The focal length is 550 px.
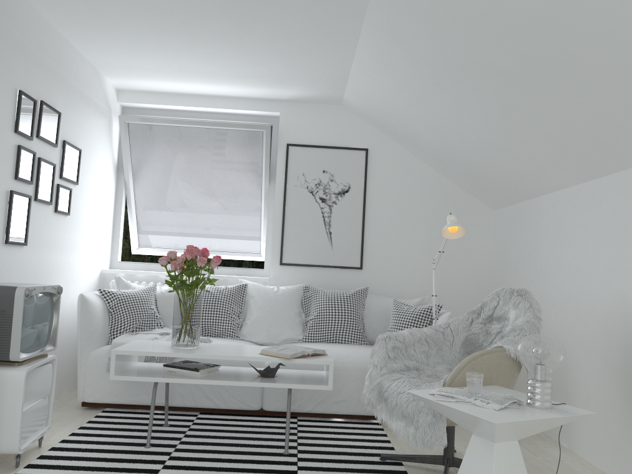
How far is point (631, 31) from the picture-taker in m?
2.06

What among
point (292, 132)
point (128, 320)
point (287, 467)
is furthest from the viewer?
point (292, 132)

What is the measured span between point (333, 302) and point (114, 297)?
1617 mm

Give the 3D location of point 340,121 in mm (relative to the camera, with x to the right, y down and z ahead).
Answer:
(222, -1022, 4913)

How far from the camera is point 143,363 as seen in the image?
3.38 metres

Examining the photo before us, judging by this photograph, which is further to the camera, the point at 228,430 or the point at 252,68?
the point at 252,68

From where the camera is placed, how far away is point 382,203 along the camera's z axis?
488 cm

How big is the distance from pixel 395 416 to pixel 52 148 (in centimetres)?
274

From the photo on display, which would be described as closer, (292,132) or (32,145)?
(32,145)

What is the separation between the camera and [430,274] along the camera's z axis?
15.9 ft

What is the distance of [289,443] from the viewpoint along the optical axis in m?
3.19

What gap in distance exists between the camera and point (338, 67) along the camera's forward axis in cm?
402

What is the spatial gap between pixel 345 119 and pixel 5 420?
11.4ft

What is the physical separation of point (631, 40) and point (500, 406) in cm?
147

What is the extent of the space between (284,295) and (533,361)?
2.50 meters

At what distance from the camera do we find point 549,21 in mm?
2283

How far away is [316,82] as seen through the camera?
172 inches

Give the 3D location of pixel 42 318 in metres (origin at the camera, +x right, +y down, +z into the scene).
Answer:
(-1.38, 0.41, 2.80)

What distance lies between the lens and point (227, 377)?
10.2 feet

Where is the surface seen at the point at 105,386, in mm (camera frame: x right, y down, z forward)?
(-1392, 990, 3651)

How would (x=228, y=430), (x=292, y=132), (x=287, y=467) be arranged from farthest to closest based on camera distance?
(x=292, y=132), (x=228, y=430), (x=287, y=467)

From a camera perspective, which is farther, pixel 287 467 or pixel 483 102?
pixel 483 102

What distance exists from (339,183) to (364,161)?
295mm
